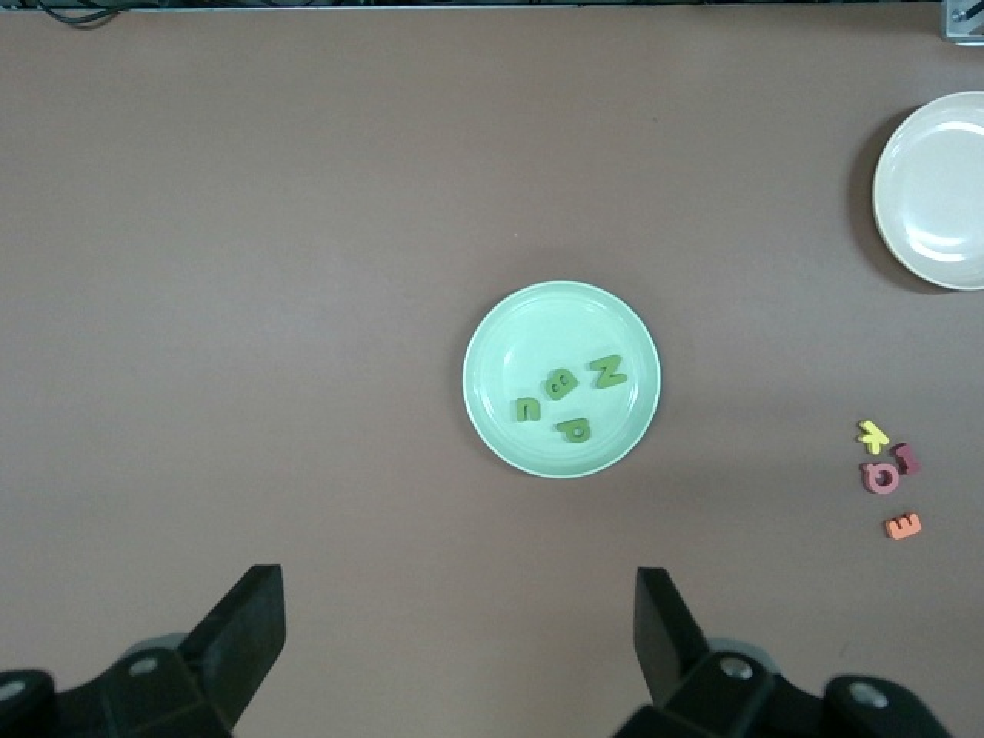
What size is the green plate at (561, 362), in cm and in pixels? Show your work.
Real size ≈ 20.0 cm
Edges: (463, 379), (660, 379)
Size in pixels = 660 - 463 = 197 px
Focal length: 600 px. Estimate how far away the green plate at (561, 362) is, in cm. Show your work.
Distance from the camera = focal length * real size / size in pixels = 600 * 20.0 / 197 = 60.9 cm
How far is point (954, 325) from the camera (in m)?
0.630
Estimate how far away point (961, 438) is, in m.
0.635
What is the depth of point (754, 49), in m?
0.617
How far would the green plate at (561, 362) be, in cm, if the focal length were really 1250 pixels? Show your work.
Distance from the camera = focal length * real size / size in pixels = 1250 * 20.0 / 197 = 126.9 cm
